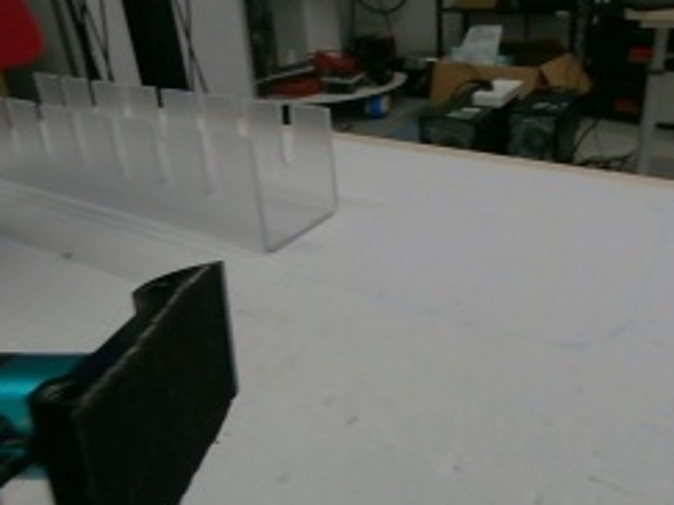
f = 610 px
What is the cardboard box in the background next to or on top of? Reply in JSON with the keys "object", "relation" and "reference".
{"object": "cardboard box", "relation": "on or just behind", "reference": "black boxy items"}
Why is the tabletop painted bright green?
The tabletop isn't green; it is white or pale grey.
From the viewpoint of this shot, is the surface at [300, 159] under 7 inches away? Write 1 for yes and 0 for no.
0
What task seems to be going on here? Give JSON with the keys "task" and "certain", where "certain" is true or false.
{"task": "unclear; perhaps a gripper working near a slotted holder", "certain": false}
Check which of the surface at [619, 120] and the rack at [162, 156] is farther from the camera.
the surface at [619, 120]
